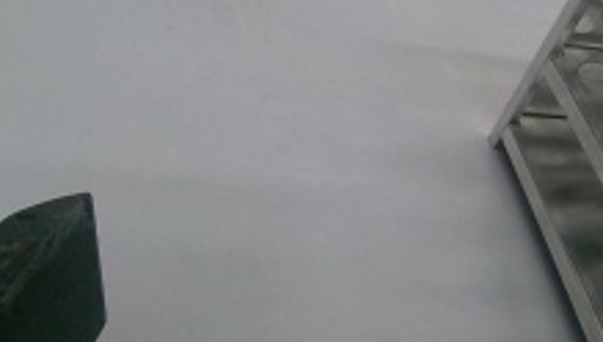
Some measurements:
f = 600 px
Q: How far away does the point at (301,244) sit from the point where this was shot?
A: 17.6 cm
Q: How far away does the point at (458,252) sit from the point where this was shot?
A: 18.5 cm
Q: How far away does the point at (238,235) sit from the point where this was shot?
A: 17.4 cm
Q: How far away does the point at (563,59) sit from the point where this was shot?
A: 19.0 cm
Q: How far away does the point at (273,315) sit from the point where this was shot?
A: 15.8 cm
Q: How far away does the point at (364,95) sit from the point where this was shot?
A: 22.7 cm
